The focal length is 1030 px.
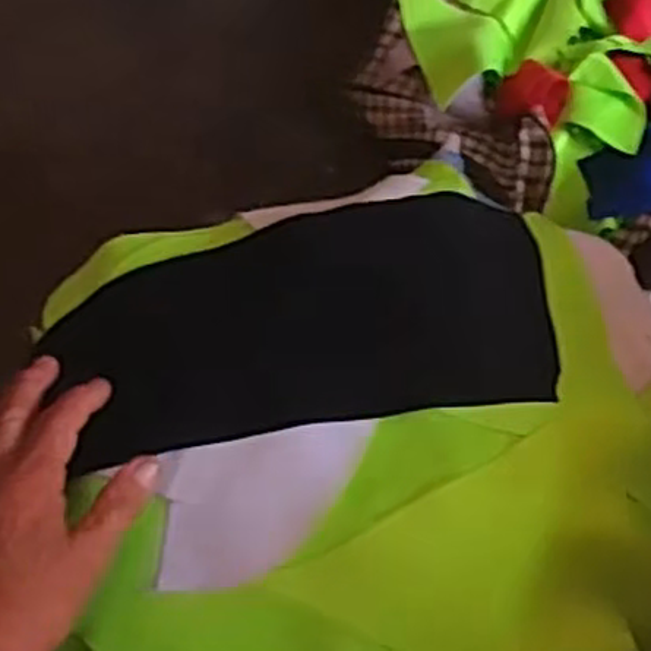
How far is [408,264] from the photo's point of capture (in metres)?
0.583

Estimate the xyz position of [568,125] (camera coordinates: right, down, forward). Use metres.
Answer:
(0.225, -0.185, 0.926)

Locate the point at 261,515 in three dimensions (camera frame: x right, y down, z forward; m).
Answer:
(-0.032, 0.096, 0.530)

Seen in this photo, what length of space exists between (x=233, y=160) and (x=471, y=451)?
562 millimetres

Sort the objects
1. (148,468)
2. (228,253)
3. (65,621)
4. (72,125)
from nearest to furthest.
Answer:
(65,621), (148,468), (228,253), (72,125)

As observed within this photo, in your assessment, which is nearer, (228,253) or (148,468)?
(148,468)

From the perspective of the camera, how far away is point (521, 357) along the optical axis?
54.5 centimetres

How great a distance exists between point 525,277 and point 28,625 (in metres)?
0.310

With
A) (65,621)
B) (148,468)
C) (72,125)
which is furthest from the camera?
(72,125)

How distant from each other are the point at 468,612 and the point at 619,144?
1.828 ft

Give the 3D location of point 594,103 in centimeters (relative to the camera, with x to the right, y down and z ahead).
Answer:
(24.9, -20.6, 92.3)

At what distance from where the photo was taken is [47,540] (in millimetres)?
470

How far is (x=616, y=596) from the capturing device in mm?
513

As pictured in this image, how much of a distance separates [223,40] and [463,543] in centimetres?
65.1

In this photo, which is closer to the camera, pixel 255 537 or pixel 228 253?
pixel 255 537

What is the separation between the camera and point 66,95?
0.995 metres

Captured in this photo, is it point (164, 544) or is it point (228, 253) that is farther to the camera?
point (228, 253)

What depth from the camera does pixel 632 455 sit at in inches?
20.98

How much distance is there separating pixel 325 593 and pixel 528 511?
4.28 inches

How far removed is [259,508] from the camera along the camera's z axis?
0.532 meters

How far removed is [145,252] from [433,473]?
8.66 inches

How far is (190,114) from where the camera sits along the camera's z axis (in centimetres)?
101.0

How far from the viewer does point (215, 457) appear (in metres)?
0.542
